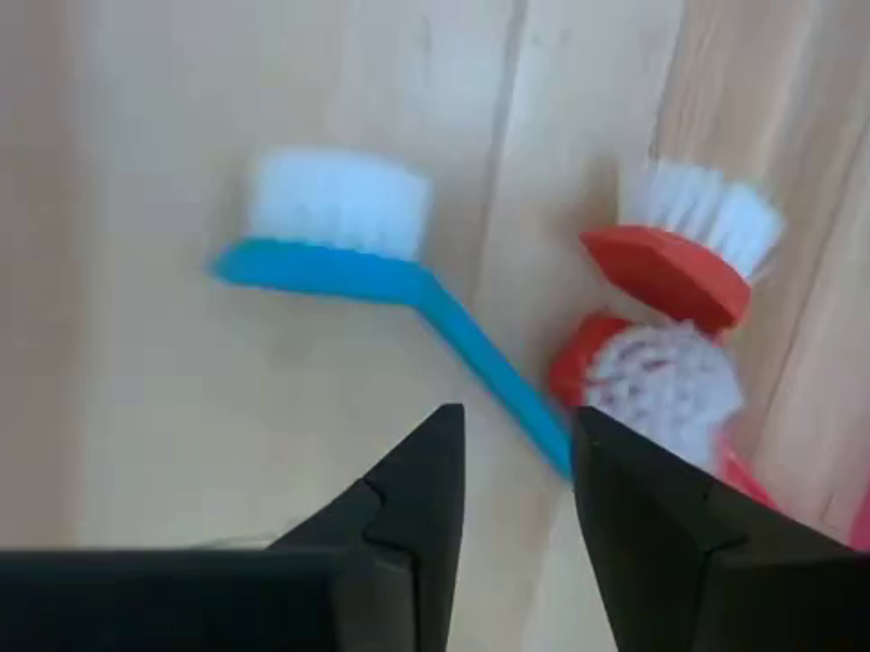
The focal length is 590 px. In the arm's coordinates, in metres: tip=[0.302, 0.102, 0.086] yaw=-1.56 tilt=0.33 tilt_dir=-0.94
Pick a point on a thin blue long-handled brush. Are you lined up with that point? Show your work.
Thin blue long-handled brush: at (357, 256)
Going straight down, the gripper lands at: (438, 354)
Error right in the picture: about -0.024 m
Error up in the picture: about 0.029 m
Picture right, in the arm's axes = (cos(yaw), sin(yaw)) = (cos(-1.56), sin(-1.56)) = (0.011, -1.000)
Picture up, in the arm's axes = (-sin(yaw), cos(yaw)) = (1.000, 0.011)
Move = error right * picture right + error up * picture up = -0.024 * (0.011, -1.000) + 0.029 * (1.000, 0.011) = (0.029, 0.024) m
Goal = tip + move = (0.302, 0.102) + (0.029, 0.024) = (0.331, 0.126) m
Distance to move = sqrt(0.029^2 + 0.024^2) = 0.038 m
Lined up (within 0.02 m)? 0.038 >= 0.02, so no
